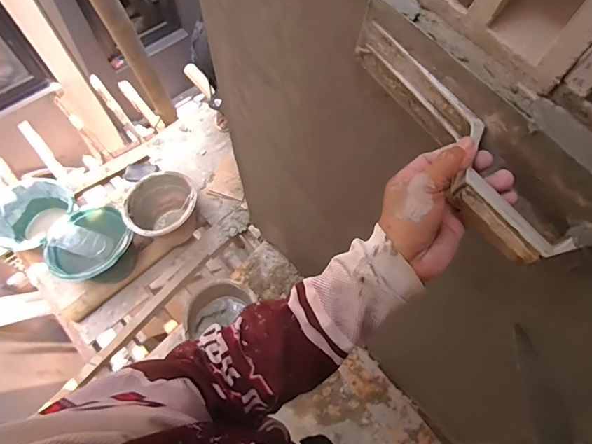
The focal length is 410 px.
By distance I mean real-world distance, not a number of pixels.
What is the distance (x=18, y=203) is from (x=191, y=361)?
1350 mm

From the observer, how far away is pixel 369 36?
38.9 centimetres

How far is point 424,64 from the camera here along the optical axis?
1.156 ft

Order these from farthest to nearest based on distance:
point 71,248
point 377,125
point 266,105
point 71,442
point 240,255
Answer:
point 240,255 → point 71,248 → point 266,105 → point 377,125 → point 71,442

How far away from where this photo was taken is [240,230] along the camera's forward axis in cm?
148.9

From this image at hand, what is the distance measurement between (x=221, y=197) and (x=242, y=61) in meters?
0.888

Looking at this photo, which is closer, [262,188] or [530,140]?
[530,140]

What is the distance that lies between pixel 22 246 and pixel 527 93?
1501mm

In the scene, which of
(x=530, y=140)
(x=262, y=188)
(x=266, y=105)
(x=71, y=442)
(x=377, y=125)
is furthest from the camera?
(x=262, y=188)

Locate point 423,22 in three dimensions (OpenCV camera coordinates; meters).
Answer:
(0.112, -0.174, 0.343)

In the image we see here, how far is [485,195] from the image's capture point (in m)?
0.325

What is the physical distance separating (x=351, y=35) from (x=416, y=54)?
0.086 meters

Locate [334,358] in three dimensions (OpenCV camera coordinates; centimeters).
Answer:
(3.5, 12.1, 36.5)

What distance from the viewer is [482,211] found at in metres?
0.326

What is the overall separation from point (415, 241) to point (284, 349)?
0.492ft

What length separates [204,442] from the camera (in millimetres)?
283

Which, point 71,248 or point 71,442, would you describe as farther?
point 71,248

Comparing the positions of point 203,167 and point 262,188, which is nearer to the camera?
point 262,188

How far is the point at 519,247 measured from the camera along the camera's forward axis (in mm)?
318

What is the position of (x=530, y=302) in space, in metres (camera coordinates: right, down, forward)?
(0.278, 0.095, 0.469)

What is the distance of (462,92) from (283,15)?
26.4 cm

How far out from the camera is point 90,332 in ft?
4.590

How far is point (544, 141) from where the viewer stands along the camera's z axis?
30.6cm
